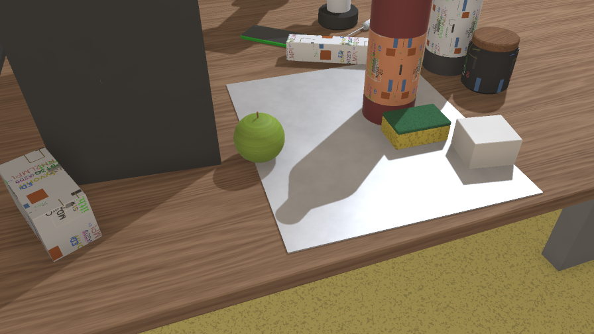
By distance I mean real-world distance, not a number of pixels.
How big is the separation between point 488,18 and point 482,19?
2.0cm

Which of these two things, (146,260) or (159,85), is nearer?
(146,260)

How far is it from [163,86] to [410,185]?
14.41 inches

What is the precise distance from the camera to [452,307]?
1.573 m

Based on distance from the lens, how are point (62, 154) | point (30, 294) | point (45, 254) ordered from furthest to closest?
point (62, 154)
point (45, 254)
point (30, 294)

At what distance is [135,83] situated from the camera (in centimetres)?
61.1

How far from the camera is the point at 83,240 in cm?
59.3

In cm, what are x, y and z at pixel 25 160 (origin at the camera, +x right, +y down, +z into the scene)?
(-35.3, -0.8, 61.6)

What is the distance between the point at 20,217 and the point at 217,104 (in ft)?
1.198

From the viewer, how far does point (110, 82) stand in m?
0.603

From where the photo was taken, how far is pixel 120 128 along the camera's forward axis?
2.122 ft

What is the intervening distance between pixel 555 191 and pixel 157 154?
1.868ft

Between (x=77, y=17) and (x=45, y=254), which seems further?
(x=45, y=254)

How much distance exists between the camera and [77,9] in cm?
54.1

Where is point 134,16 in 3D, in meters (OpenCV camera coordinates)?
(-0.192, -0.177, 0.559)

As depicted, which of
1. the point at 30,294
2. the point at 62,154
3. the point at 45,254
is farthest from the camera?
the point at 62,154

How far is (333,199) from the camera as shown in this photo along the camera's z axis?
2.153 feet

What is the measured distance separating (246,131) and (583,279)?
4.969ft

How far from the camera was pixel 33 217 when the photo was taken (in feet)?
1.756

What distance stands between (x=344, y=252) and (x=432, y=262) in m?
1.239

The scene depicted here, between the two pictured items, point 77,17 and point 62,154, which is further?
point 62,154

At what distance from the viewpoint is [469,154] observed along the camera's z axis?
69.3 centimetres

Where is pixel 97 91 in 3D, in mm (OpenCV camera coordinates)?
(-255, -96, 607)
